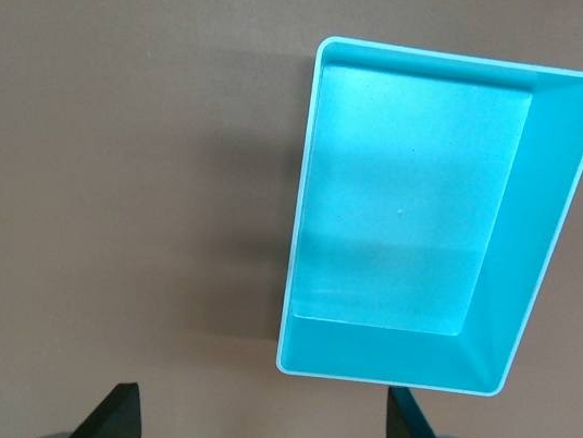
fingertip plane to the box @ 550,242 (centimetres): 22.2
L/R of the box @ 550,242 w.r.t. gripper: right
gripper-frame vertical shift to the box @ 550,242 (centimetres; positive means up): 3.5
